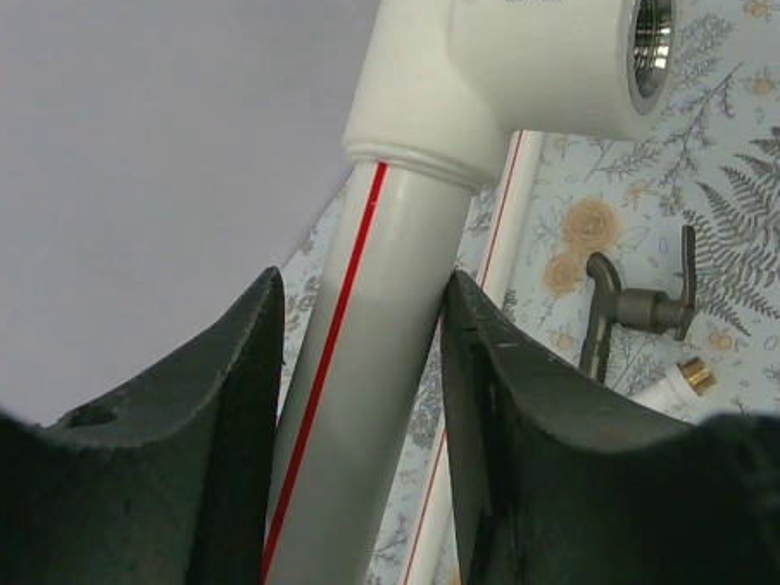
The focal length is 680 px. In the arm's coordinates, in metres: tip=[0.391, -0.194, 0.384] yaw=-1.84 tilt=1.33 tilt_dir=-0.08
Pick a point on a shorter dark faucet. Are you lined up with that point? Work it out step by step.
Shorter dark faucet: pixel (635, 309)
Where the gripper would land if it went straight down: (367, 289)
Offset right in the picture ≈ -0.046 m (measured parallel to the ground, though from here the point appears right of the landing spot)
Offset up in the picture ≈ 0.066 m (measured parallel to the ground, though from here the point appears below the landing spot)
Picture right, in the arm's axes = (cos(yaw), sin(yaw)) = (cos(-1.84), sin(-1.84)) = (-0.266, -0.964)
Picture up, in the arm's axes = (-sin(yaw), cos(yaw)) = (0.964, -0.266)
Move = offset right × picture right + offset up × picture up = -0.046 × (-0.266, -0.964) + 0.066 × (0.964, -0.266) = (0.076, 0.027) m
Goal = tip + move = (0.391, -0.194) + (0.076, 0.027) = (0.467, -0.167) m
Distance to move = √(0.076² + 0.027²) = 0.081 m
Lined up (within 0.02 m)? 0.081 ≥ 0.02, so no
